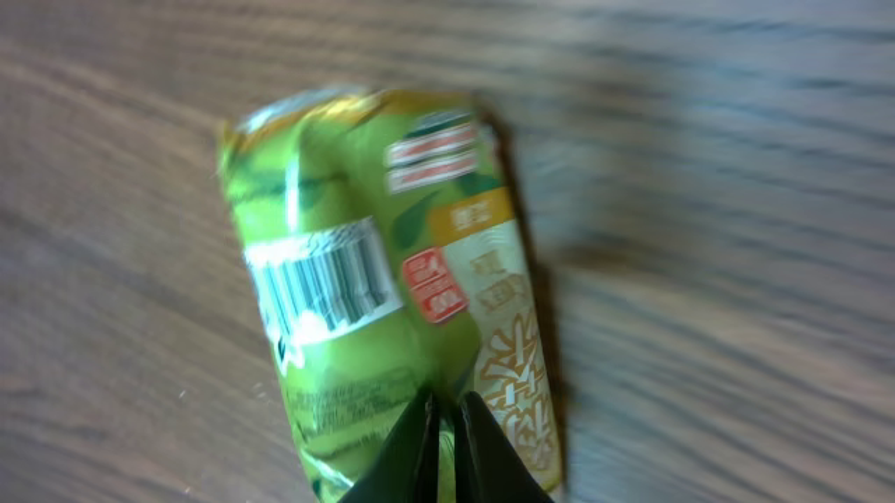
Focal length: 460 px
Q1. If the robot collected items in top-down order as shown in the photo, which of the green packet seen at (358, 169) or the barcode would be collected earlier?
A1. the green packet

Q2. With a dark bar growing down from the image's top, would the green packet seen at (358, 169) stay uncovered longer than the barcode?
A2. no

